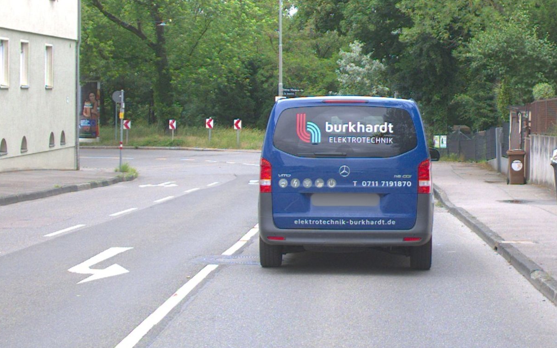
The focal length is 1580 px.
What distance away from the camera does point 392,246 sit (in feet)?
52.4

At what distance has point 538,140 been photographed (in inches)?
1722

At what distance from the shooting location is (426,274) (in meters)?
16.8

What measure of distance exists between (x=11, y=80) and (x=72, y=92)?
921cm

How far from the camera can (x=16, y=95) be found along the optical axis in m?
47.1

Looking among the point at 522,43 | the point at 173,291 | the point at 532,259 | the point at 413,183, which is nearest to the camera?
the point at 173,291

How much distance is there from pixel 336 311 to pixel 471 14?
38336 millimetres

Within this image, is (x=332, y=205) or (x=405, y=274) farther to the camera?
(x=405, y=274)

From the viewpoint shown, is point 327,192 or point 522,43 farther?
point 522,43

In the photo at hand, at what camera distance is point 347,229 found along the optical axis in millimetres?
15971

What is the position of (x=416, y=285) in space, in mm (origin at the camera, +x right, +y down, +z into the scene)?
(1374, 1097, 15678)

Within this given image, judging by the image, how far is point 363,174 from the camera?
52.1 feet

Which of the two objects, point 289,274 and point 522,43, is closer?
point 289,274

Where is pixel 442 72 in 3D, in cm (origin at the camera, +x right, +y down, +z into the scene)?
(677, -418, 6489)

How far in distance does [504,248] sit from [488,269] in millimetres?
2888

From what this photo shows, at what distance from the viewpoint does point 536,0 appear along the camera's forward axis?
4918 cm

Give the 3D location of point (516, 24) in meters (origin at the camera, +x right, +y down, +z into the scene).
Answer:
(7.18, -4.49, 47.46)

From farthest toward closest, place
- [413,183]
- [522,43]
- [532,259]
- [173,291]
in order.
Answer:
1. [522,43]
2. [532,259]
3. [413,183]
4. [173,291]

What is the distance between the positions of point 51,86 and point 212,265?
35.2 meters

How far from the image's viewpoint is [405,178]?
15.9 meters

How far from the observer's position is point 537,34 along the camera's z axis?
4553 cm

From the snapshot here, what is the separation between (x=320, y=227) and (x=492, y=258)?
3.74m

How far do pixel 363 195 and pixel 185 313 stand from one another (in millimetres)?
3328
